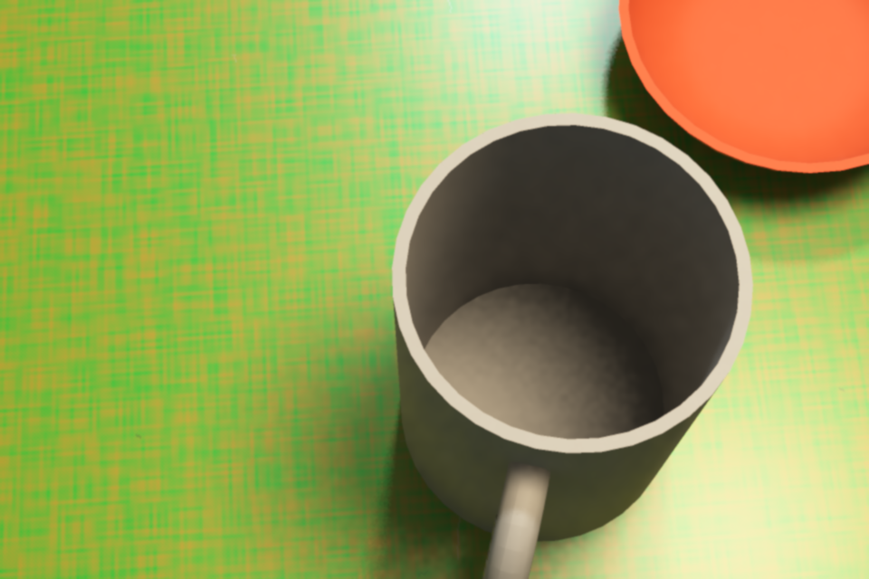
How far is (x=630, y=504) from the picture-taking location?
1.365ft

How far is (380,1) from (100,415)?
16.1cm

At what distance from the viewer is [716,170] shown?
0.459 meters

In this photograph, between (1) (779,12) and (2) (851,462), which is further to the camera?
(1) (779,12)

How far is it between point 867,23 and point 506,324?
0.155 metres

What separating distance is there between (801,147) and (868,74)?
0.037m

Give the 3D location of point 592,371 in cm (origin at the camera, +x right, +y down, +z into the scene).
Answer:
(4.7, 2.4, 43.4)

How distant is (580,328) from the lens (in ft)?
1.437

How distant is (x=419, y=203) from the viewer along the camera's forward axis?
33.1 cm

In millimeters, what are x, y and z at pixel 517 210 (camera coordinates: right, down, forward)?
(22, -21, 384)

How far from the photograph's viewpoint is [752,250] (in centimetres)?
45.1

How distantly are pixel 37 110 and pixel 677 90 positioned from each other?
0.661 feet

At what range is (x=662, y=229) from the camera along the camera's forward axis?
14.51 inches

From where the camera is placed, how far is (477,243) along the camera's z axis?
1.299 ft

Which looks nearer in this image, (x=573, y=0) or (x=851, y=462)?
(x=851, y=462)

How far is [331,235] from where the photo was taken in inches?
17.78

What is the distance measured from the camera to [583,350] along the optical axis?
0.436 m

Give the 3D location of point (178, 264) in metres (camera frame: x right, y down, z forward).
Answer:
(-0.078, -0.008, 0.448)

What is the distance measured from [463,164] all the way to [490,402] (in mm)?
112

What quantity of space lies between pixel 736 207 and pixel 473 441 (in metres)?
0.163

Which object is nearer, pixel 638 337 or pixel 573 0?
pixel 638 337
